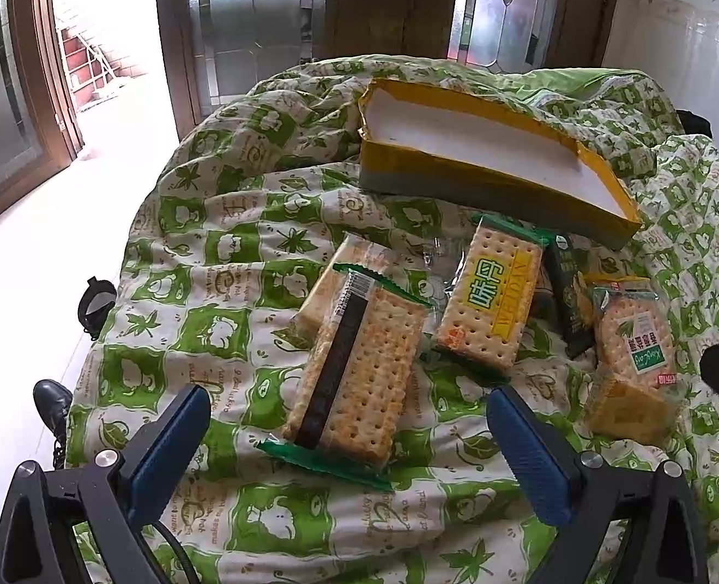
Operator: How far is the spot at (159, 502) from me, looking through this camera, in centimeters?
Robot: 6.1 centimeters
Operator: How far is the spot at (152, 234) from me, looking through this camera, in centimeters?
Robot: 23.5 centimeters
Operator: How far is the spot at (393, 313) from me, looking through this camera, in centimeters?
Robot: 17.0 centimeters
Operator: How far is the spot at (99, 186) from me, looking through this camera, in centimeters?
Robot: 107.1 centimeters
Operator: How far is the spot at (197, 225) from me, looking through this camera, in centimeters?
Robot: 23.8 centimeters
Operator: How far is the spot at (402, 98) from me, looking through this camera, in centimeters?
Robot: 35.6 centimeters
